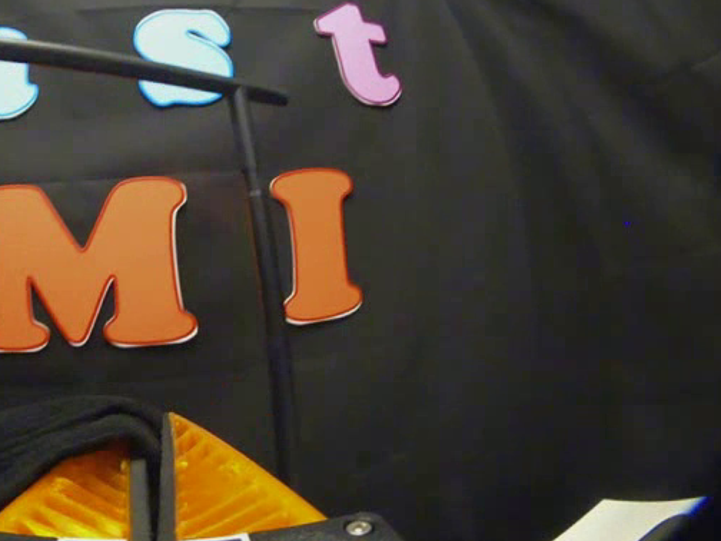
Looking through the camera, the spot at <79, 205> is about 60.0 cm away.
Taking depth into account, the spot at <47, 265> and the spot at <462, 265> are 81.3 cm apart.
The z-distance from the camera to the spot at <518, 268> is 109.3 cm.
